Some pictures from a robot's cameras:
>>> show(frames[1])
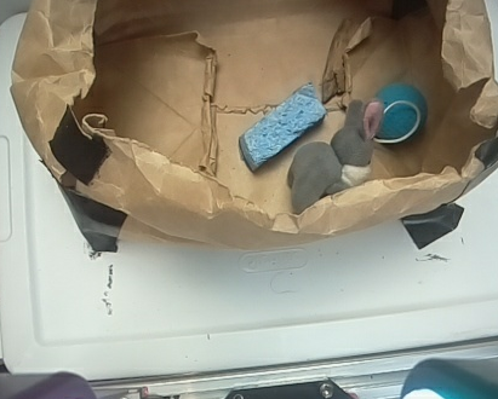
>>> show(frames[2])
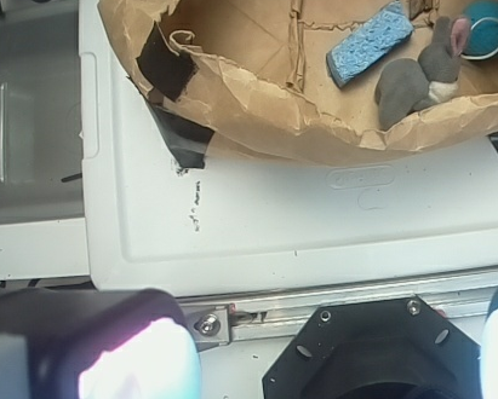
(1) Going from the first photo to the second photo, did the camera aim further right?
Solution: No.
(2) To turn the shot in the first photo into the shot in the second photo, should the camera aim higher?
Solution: No.
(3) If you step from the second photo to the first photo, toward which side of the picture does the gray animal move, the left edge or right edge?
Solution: Left edge.
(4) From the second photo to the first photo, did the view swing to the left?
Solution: No.
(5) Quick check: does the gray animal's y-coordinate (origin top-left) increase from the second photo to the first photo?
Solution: Yes.
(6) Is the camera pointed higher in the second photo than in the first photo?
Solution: No.
